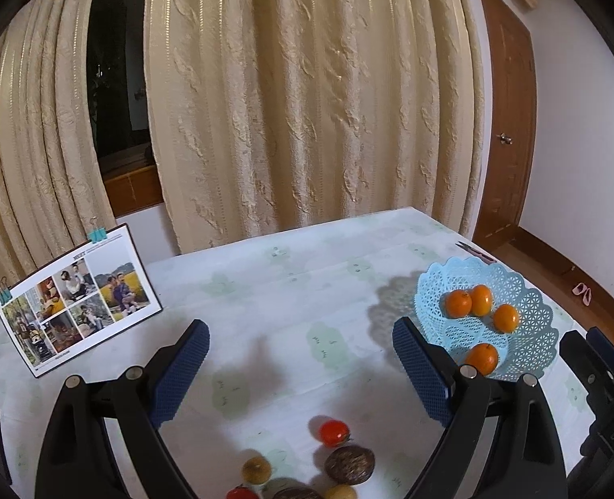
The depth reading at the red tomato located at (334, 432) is 0.167 metres.
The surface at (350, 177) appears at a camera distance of 0.662 metres.
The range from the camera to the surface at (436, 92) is 0.634 metres.
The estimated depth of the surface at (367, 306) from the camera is 0.322 metres.
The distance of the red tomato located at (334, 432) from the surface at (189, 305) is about 0.270 metres.
